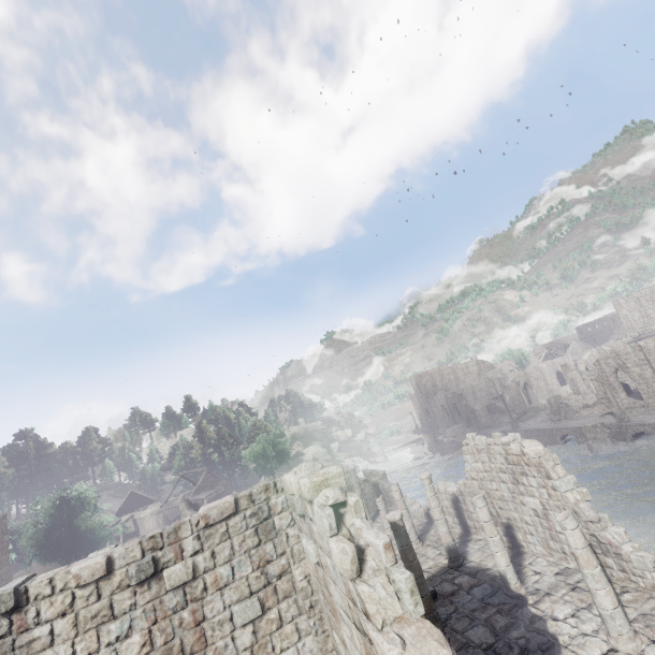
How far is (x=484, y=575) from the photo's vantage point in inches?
547

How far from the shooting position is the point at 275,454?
64366 mm

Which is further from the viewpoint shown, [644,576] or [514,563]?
[514,563]

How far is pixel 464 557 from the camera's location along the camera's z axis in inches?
622

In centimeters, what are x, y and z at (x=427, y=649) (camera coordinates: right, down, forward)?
(113, 365, 385)

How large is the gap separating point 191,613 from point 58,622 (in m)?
2.40

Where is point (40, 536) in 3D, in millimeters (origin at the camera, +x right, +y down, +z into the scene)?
(-27504, 20112, 32244)

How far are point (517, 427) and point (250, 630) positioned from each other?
48.7 meters

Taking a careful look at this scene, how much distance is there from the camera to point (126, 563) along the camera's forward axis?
22.9 ft

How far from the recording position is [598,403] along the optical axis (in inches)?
1603

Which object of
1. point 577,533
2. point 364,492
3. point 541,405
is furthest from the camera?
point 541,405

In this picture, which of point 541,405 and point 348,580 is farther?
point 541,405

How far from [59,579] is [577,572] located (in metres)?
15.8

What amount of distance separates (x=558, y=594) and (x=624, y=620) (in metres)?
2.89

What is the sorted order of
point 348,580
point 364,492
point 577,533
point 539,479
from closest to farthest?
1. point 348,580
2. point 577,533
3. point 539,479
4. point 364,492

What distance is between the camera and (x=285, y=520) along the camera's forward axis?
7865mm

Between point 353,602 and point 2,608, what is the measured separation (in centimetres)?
658

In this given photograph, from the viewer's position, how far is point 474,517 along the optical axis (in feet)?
57.4

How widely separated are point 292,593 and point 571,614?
9266 mm

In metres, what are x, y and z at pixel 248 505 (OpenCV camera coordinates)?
(-1.87, 4.23, 8.04)

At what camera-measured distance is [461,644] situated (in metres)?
10.7

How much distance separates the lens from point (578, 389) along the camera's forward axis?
47.6 meters

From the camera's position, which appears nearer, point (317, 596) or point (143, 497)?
point (317, 596)
